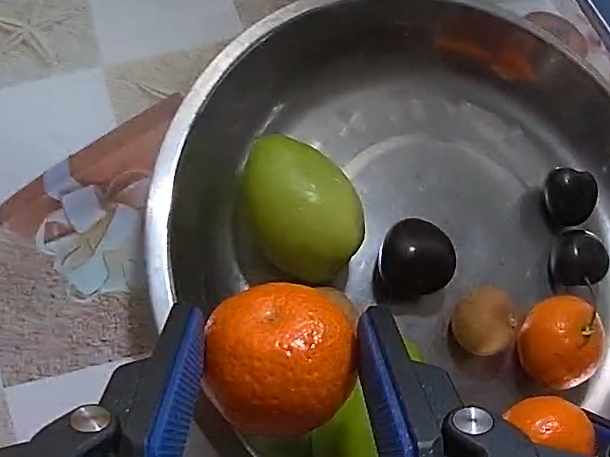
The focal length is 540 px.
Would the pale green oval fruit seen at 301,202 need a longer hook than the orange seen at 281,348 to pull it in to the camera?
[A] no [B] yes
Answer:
[B] yes
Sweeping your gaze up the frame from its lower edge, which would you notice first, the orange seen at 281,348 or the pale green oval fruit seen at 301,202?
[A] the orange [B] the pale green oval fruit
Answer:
[A] the orange
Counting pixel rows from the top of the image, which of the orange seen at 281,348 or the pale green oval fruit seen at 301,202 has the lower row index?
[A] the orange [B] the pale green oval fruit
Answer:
[B] the pale green oval fruit
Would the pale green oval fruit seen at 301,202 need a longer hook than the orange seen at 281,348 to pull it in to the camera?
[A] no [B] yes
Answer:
[B] yes
